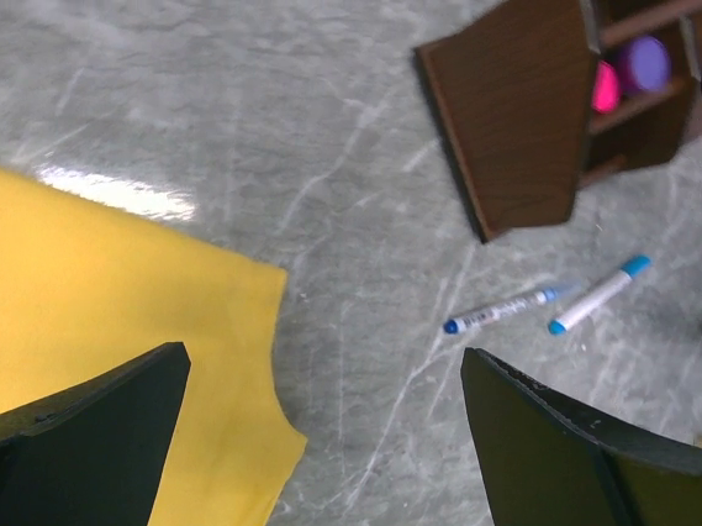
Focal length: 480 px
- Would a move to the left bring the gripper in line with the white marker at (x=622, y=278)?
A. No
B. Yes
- A. No
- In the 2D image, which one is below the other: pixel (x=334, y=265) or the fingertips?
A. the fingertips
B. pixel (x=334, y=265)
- A. the fingertips
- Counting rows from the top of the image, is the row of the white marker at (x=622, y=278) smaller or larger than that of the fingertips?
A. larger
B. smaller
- B. smaller
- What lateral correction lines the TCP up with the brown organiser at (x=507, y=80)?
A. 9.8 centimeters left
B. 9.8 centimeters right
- B. 9.8 centimeters right
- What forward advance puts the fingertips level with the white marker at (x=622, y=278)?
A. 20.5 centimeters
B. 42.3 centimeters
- A. 20.5 centimeters
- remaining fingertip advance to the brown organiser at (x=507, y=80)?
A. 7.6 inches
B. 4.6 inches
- A. 7.6 inches
